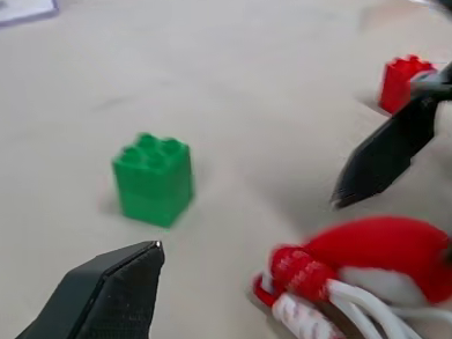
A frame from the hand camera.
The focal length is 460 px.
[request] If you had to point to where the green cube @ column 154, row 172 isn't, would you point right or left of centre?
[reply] right
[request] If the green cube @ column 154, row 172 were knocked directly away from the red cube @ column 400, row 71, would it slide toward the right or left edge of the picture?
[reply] left
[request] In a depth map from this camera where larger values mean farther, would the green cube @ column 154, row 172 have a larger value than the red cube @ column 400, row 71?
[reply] no
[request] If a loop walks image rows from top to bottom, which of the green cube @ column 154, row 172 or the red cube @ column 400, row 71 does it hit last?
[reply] the green cube
